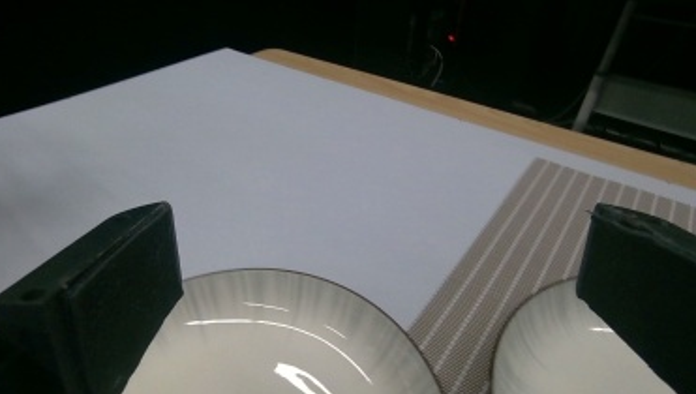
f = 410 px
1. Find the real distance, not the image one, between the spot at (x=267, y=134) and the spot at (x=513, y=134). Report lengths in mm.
269 mm.
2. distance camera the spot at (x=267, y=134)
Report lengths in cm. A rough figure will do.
43 cm.
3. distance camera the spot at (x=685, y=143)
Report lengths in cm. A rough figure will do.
140 cm.
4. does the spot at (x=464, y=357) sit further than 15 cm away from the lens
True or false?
True.
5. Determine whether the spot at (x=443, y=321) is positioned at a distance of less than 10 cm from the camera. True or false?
False.
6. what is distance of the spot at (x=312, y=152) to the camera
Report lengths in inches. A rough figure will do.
16 in.
